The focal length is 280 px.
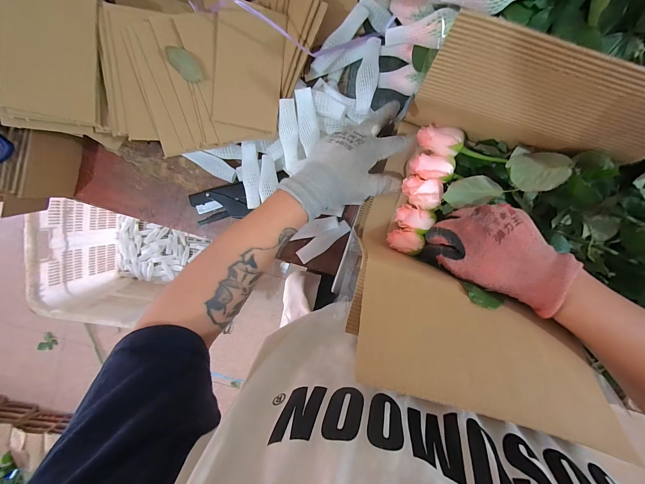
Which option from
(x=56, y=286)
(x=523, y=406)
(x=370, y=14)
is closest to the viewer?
(x=523, y=406)

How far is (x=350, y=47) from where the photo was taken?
1.189ft

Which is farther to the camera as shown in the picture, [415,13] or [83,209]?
[83,209]

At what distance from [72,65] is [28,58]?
5.0cm

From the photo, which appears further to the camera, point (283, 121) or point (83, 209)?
point (83, 209)

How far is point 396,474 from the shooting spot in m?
0.142

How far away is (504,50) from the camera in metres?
0.199

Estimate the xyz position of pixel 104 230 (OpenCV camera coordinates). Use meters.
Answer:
(-0.965, -0.052, 1.225)

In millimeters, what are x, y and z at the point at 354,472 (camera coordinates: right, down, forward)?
(16, 118, 142)

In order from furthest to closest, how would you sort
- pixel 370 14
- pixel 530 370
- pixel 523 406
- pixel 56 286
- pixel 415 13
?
pixel 56 286
pixel 370 14
pixel 415 13
pixel 530 370
pixel 523 406

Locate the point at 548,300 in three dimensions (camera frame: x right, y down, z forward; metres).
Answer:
(0.194, 0.050, 0.238)

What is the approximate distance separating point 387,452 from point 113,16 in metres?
0.477

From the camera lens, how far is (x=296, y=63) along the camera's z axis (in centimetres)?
34.7

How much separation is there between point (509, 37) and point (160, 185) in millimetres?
468

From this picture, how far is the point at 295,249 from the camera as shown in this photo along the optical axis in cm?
44.8

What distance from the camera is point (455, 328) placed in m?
0.228

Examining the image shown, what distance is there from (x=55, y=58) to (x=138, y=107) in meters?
0.126

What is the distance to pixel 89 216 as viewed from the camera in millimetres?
1135

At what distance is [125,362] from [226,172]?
0.288 metres

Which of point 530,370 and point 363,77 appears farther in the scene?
point 363,77

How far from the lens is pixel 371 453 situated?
0.495ft

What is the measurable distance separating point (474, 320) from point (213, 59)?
394 mm

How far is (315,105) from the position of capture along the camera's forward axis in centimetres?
36.8
